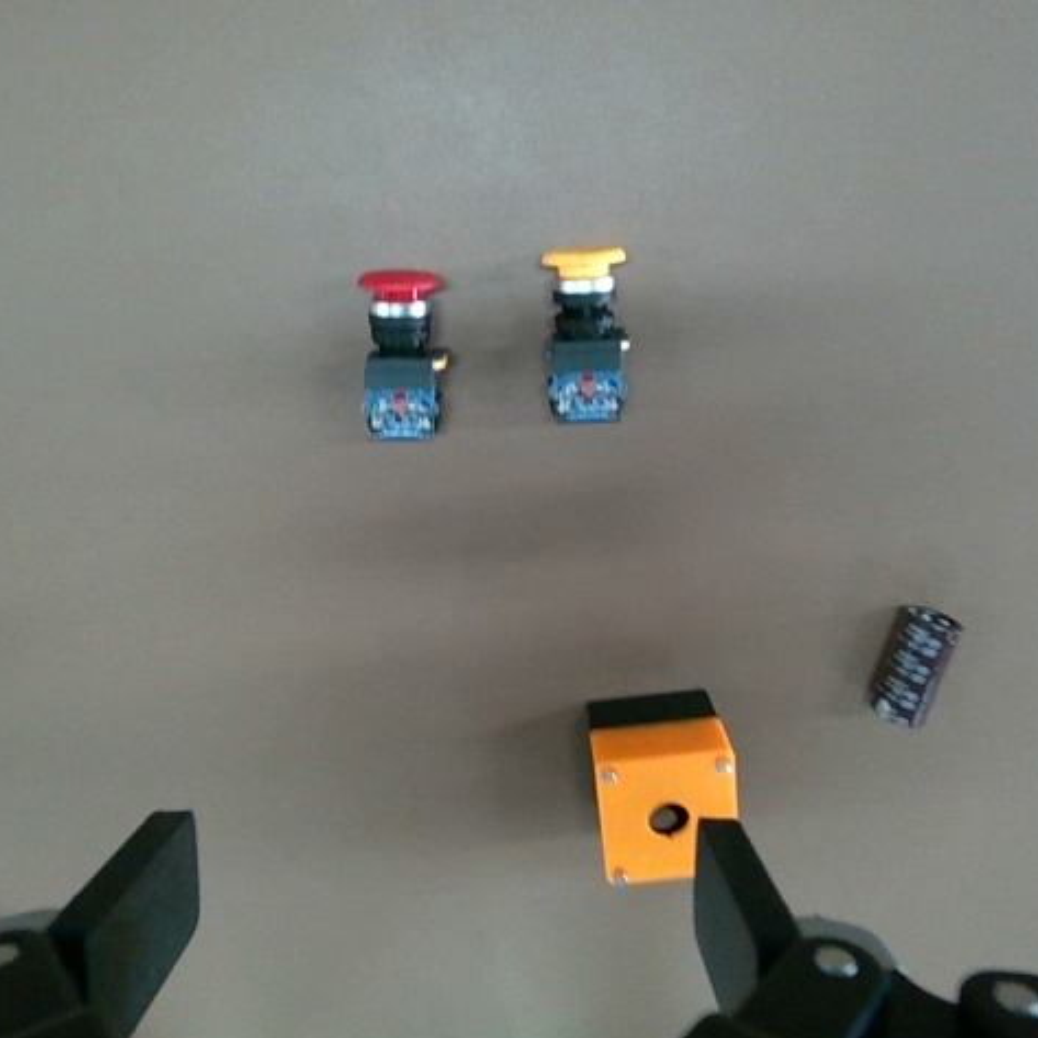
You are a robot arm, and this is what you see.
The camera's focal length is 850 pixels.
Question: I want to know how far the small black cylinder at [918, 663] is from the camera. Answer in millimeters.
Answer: approx. 458 millimeters

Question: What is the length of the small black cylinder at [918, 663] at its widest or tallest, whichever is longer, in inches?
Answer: approx. 3 inches

